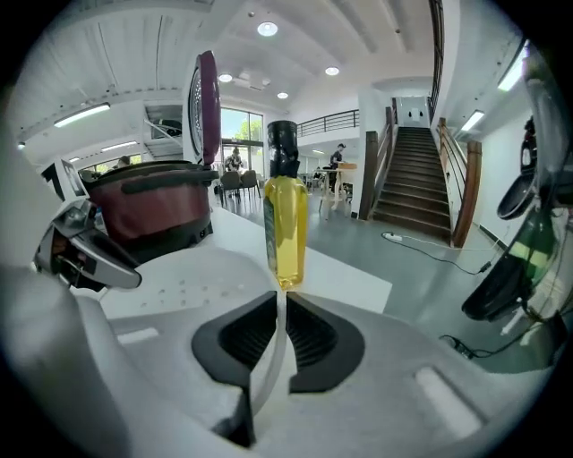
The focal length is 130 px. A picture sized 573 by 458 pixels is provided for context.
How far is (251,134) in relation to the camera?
5673 millimetres

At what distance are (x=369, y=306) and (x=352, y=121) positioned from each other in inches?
249.56

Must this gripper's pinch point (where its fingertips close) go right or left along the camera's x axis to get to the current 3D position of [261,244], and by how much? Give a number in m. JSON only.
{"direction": "left", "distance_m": 0.042}

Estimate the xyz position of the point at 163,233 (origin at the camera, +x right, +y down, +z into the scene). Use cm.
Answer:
(-22.4, 1.4, 20.5)

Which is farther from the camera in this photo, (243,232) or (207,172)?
(243,232)

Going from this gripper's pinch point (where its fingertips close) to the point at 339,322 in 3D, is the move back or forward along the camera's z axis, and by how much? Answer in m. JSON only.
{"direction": "back", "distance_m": 0.048}

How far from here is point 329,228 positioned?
1.759 m

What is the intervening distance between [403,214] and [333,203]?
1169 millimetres

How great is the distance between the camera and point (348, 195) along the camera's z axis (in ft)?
7.396

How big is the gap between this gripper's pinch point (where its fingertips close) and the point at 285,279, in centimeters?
7.2

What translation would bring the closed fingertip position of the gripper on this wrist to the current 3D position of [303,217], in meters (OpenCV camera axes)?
(0.032, -0.062, 0.053)

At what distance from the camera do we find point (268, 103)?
206.38 inches

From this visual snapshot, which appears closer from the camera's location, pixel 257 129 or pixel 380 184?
pixel 380 184

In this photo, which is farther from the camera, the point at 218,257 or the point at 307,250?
the point at 307,250

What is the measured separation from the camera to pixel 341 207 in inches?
93.58

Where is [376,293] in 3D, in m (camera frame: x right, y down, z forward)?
(0.133, 0.098, 0.159)

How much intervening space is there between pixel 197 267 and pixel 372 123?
106.75 inches

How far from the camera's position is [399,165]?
7.203ft

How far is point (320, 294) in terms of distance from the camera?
0.168 m

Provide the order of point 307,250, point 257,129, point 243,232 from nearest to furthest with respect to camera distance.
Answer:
point 307,250 → point 243,232 → point 257,129

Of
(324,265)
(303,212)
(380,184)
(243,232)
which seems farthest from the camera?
(380,184)

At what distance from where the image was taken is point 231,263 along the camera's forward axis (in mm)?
159

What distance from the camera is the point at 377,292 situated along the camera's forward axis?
0.160 meters

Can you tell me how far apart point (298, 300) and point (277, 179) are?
0.113m

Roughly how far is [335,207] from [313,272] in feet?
7.276

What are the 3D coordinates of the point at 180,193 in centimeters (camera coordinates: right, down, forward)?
(-19.7, -6.2, 22.0)

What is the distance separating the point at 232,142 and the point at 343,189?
5.415 m
